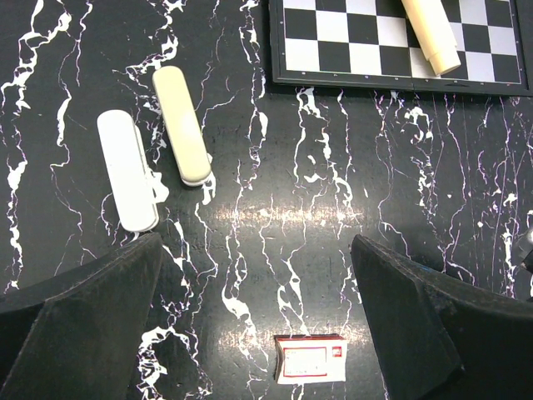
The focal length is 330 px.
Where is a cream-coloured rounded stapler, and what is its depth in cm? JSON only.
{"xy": [184, 125], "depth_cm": 28.7}
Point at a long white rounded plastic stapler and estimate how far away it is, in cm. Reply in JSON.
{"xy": [127, 171], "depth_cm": 27.4}
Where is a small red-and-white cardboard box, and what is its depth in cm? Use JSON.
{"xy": [310, 359], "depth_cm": 30.8}
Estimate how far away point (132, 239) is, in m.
0.310
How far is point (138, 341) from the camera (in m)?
0.124
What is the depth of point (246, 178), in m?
0.335
